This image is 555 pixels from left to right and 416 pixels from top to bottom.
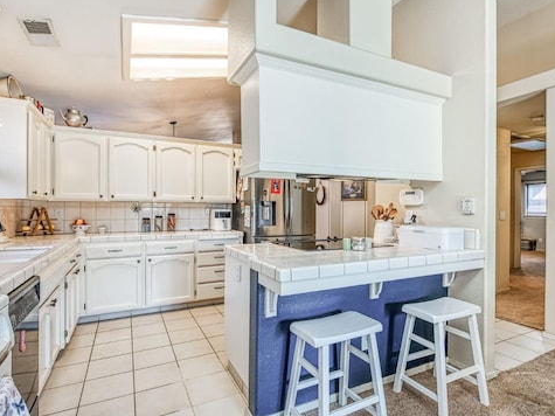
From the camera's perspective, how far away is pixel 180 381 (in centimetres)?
229

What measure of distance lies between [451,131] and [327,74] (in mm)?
1102

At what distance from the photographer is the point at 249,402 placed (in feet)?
6.27

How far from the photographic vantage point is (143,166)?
3980 millimetres

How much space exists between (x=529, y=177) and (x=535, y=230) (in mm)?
1503

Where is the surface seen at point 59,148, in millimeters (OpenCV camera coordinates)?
(-2345, -634, 3565)

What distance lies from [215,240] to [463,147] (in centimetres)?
276

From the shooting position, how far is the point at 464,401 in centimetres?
202

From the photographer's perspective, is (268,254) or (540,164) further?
(540,164)

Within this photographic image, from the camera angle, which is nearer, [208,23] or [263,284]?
[263,284]

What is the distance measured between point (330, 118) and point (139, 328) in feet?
8.90

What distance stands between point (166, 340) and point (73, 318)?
0.81 m

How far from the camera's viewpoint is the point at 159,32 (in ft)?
9.39

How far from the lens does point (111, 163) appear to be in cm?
381

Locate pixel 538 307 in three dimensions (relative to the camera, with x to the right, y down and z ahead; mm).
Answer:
(3040, 1165, 3870)

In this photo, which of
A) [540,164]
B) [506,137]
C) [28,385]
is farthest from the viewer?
[540,164]

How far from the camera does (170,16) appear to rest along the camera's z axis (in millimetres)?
2440

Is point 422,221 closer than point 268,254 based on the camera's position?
No

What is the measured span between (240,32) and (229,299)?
1743mm

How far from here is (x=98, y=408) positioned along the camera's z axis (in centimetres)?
199

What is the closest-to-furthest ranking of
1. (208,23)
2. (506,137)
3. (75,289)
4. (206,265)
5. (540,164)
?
(208,23) → (75,289) → (206,265) → (506,137) → (540,164)

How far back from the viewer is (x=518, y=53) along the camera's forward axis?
12.2ft

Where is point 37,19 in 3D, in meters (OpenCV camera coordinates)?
(-1.66, -1.31, 2.30)
